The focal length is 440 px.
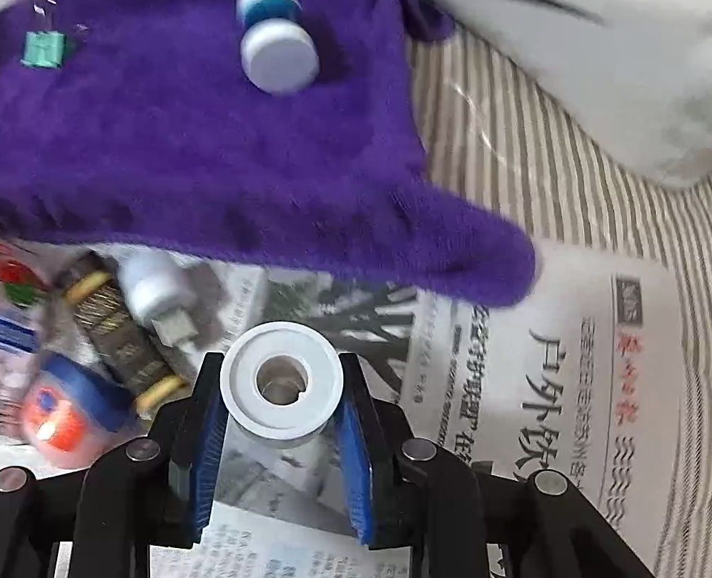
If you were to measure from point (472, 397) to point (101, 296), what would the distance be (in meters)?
0.142

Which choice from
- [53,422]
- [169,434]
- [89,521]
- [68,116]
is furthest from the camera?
[68,116]

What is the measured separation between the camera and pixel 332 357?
4.03 inches

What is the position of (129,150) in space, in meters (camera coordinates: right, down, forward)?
(-0.110, -0.068, 0.188)

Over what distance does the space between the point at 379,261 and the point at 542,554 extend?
0.115 meters

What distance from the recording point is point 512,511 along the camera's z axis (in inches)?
2.75

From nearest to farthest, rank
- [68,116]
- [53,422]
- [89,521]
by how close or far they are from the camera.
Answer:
[89,521]
[53,422]
[68,116]

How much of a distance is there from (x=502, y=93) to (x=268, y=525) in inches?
9.31

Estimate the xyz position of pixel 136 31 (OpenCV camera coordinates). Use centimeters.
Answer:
(-14.6, -17.9, 23.9)

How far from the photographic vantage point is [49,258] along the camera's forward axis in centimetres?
16.4

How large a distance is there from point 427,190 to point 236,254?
0.075 meters

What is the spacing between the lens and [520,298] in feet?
0.517

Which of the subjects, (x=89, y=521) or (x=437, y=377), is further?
(x=437, y=377)

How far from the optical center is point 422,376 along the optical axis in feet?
0.493

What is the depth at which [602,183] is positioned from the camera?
0.650 feet

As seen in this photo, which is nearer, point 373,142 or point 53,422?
point 53,422

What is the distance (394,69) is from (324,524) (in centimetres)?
17.8

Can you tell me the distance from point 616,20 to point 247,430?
22.0 cm

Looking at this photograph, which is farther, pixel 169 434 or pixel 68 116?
pixel 68 116

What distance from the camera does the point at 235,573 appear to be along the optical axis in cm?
11.6

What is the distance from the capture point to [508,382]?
5.84 inches

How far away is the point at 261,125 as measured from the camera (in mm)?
196

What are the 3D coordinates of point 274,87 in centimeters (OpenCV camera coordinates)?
(-3.8, -10.1, 20.1)
